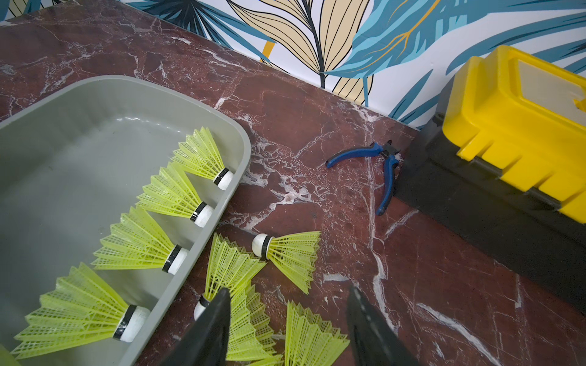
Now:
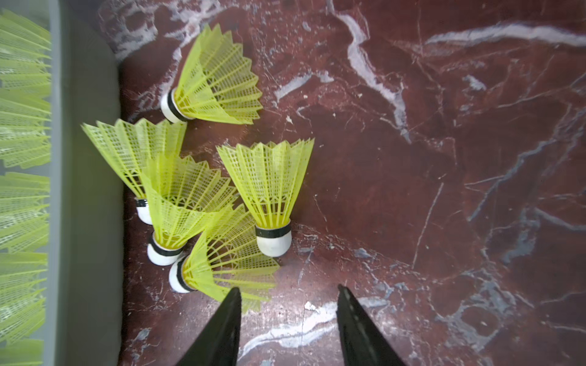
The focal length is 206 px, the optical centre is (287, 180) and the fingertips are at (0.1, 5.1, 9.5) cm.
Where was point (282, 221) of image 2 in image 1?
out of view
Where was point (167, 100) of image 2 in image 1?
[263, 240]
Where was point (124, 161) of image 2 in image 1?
[218, 270]
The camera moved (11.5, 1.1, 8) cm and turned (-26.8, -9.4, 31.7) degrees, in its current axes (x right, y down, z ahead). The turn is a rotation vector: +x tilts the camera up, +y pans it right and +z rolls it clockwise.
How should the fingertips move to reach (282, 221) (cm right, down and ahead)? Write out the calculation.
In image 1: out of view, so can't triangulate
Estimated depth: about 14.4 cm
Right of the camera: about -0.4 cm
Down from the camera: about 2.7 cm
From the fingertips = (right, down, depth) - fingertips = (-0.4, 2.7, 14.4) - (0.1, 5.1, 9.5) = (-0.5, -2.4, 4.9) cm
Would closing now pinch that exact spot? no
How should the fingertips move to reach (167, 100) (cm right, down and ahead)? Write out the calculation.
In image 1: (263, 240)
Lens distortion: small
With the camera's turn undone = (263, 240) rotated by (26.8, 9.4, -31.7) degrees = (304, 141)
Shift in x = 304 - 167 = 137 px
Pixels from centre = 304 - 287 = 17 px
Depth = (focal length * move right - pixels from centre * move ahead) / shift = (206 * 11.5 - 17 * 8) / 137 = (2369 - 136) / 137 = 2233 / 137 = 16.3 cm
Right of the camera: about -9.6 cm
Down from the camera: about -5.9 cm
From the fingertips = (right, down, depth) - fingertips = (-9.6, -5.9, 16.3) - (0.1, 5.1, 9.5) = (-9.7, -11.0, 6.8) cm
Would closing now pinch that exact spot? no
